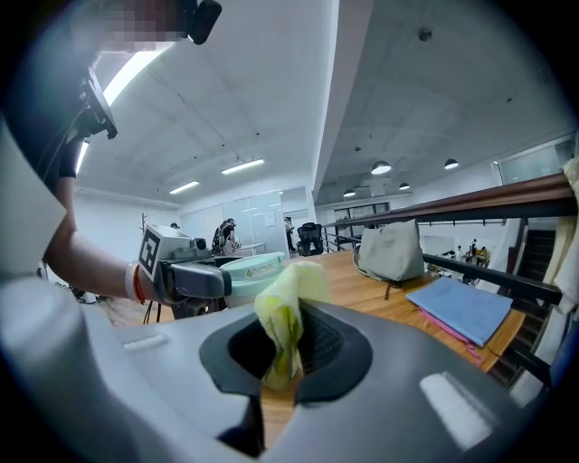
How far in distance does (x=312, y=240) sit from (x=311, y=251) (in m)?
0.25

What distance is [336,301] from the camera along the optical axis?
0.35 metres

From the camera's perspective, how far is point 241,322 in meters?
0.07

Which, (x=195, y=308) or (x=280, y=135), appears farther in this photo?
(x=280, y=135)

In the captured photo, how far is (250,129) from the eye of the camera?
2.86 m

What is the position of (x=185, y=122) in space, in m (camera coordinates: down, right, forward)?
(-2.424, -2.286, 2.074)

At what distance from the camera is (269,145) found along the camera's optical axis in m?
3.53

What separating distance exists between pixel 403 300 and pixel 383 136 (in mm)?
4560

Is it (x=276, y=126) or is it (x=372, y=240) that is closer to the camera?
(x=372, y=240)

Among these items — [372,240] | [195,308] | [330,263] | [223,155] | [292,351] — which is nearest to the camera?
[292,351]

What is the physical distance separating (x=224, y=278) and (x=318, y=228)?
2743 mm

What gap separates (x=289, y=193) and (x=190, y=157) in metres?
3.31

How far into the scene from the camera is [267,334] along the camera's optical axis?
0.07 m

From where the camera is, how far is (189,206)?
474.9 centimetres

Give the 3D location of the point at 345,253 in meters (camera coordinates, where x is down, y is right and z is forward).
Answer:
(0.144, 0.375, 0.881)

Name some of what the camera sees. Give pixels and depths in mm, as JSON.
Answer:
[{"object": "yellow cloth", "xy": [286, 312], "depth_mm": 84}]

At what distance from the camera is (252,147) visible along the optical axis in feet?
11.66

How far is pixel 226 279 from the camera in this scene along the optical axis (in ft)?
0.34
